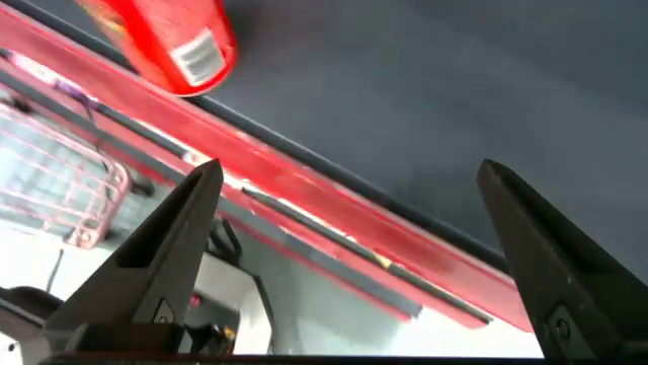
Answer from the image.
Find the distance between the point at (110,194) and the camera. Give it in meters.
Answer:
Maybe 1.159 meters.
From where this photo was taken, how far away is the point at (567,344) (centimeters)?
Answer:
Approximately 7.8 centimeters.
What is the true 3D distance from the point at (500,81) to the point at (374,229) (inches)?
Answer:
That's roughly 5.3 inches.
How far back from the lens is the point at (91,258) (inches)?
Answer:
Its depth is about 48.7 inches.
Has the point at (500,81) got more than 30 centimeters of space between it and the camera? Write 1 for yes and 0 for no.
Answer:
0
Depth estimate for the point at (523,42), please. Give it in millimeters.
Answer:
Depth: 237 millimeters.
